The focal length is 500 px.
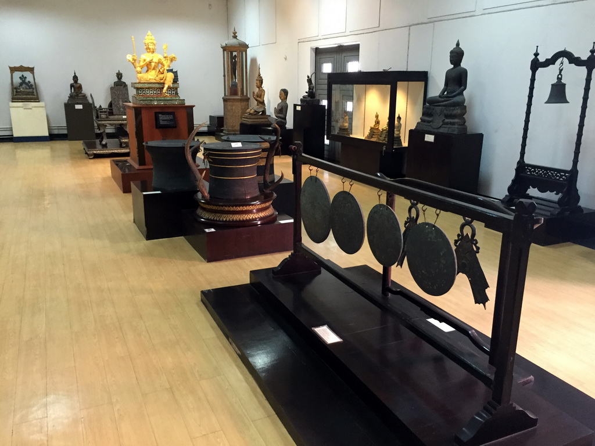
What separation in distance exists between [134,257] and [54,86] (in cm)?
1041

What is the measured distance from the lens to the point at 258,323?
2898 millimetres

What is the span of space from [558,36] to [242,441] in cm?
499

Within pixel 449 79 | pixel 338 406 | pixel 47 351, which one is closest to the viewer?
pixel 338 406

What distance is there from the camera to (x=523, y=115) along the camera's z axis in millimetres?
5516

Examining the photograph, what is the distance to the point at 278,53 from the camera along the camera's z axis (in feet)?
36.8

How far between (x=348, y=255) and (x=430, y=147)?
8.27ft

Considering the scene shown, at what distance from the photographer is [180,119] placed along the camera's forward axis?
662cm

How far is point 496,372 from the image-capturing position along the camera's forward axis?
1778 millimetres

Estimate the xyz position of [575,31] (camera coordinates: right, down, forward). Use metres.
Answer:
(2.71, -1.87, 4.88)

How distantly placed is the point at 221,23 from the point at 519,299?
13949mm

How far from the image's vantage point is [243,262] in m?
4.14

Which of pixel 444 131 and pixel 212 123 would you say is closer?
pixel 444 131

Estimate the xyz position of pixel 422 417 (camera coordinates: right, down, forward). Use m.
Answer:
(0.48, 0.74, 1.91)

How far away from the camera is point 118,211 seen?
5.71 m

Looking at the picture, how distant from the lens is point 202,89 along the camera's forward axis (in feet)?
46.5

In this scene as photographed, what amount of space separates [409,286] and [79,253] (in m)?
2.78

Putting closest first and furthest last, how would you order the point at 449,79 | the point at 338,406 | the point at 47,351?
1. the point at 338,406
2. the point at 47,351
3. the point at 449,79

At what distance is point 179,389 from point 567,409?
177 centimetres

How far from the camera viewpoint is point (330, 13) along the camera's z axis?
895cm

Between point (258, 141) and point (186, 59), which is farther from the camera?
point (186, 59)

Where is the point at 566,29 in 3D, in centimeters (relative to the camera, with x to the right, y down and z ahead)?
(267, -192, 496)
